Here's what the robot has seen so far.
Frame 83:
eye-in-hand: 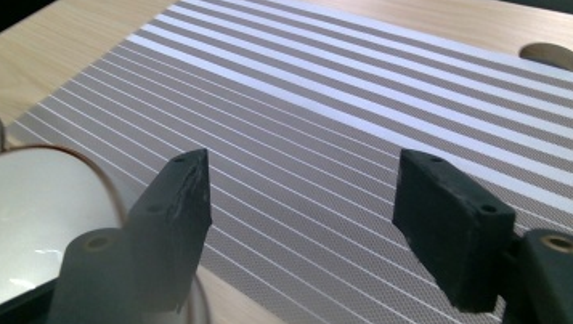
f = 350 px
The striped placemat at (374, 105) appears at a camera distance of 12 inches.
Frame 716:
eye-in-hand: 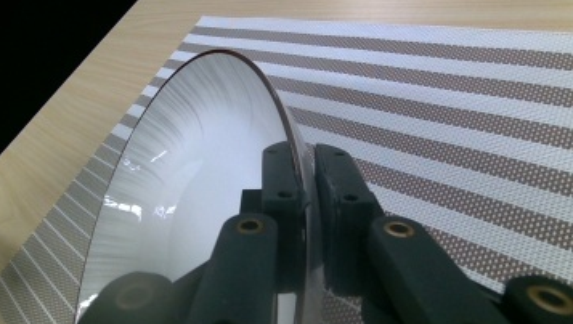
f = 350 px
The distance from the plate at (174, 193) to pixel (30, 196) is 8 inches.
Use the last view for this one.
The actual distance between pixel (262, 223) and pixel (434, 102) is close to 6 inches.
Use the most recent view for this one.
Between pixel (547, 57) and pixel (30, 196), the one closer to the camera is pixel (547, 57).
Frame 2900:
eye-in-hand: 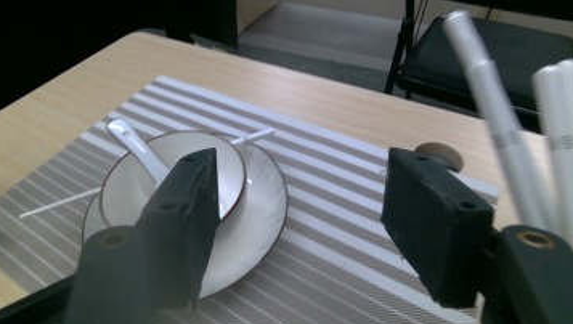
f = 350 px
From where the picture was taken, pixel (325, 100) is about 18 inches away.
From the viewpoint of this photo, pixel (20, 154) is 16 inches away.
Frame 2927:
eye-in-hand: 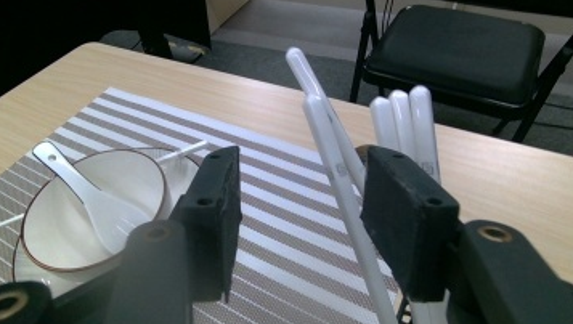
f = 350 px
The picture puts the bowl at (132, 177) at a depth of 12 inches.
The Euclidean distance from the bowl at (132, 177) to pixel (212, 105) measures 7 inches.
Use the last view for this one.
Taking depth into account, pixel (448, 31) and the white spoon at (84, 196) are 39 inches apart.
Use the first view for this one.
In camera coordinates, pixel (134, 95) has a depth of 13 inches.
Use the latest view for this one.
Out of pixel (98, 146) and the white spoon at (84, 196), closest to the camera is the white spoon at (84, 196).
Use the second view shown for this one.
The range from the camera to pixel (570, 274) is 5 inches.
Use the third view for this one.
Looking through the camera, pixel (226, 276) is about 11 inches away.
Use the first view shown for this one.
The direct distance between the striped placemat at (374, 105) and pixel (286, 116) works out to 3 inches.
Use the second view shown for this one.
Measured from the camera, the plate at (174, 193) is 8 inches away.
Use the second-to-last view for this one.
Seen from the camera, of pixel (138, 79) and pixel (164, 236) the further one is pixel (138, 79).
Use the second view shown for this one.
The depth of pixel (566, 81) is 7 inches.
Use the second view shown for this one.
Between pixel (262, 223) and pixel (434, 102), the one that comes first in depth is pixel (262, 223).
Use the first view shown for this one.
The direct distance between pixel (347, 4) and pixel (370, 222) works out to 11 inches.
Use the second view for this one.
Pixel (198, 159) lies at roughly 7 inches from the camera.
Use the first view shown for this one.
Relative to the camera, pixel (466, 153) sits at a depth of 10 inches.
